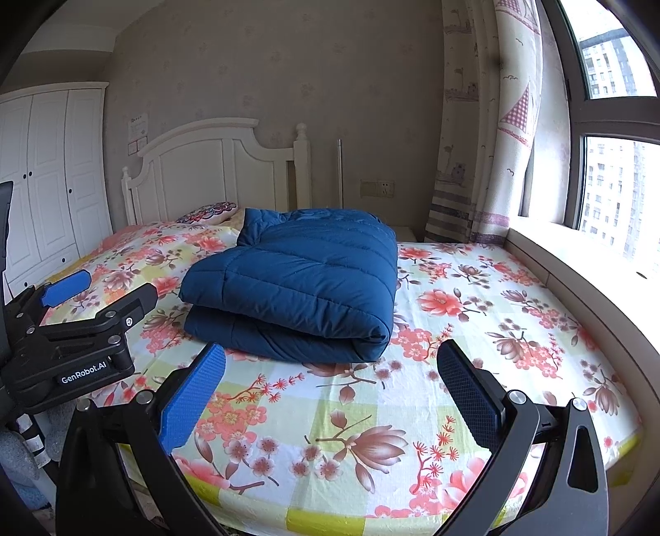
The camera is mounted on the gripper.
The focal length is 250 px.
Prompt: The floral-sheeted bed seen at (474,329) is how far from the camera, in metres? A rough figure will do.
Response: Close to 0.30 metres.

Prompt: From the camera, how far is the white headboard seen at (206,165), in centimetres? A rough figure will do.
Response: Depth: 133 centimetres.

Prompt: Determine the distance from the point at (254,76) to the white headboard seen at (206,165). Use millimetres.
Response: 623 millimetres

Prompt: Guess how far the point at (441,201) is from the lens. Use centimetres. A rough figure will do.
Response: Roughly 99 centimetres from the viewpoint.

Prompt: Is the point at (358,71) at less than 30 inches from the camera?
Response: Nope.

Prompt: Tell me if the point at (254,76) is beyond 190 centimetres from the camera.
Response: Nope.

